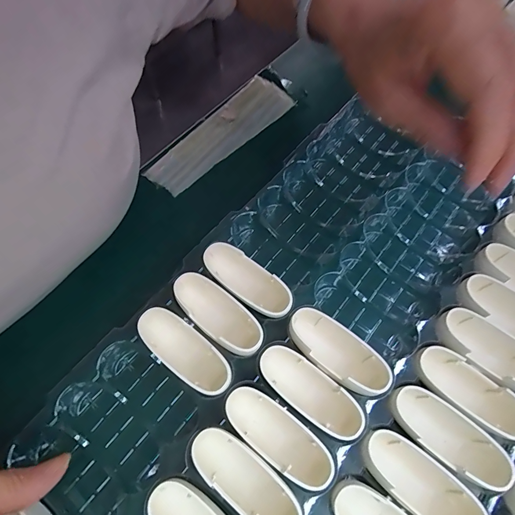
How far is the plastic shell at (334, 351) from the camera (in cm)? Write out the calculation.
Edges: (292, 315), (387, 391)
True span: about 7.9 cm
Span in the image = sqrt((387 - 292)^2 + (391 - 315)^2) = 122 px
Focal length: about 350 px
Depth = focal length * true span / span in the image = 350 * 7.9 / 122 = 22.7 cm
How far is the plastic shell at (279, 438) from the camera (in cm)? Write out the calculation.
Edges: (230, 393), (329, 483)
True span: about 7.9 cm
Span in the image = sqrt((329 - 230)^2 + (483 - 393)^2) = 134 px
Depth = focal length * true span / span in the image = 350 * 7.9 / 134 = 20.6 cm
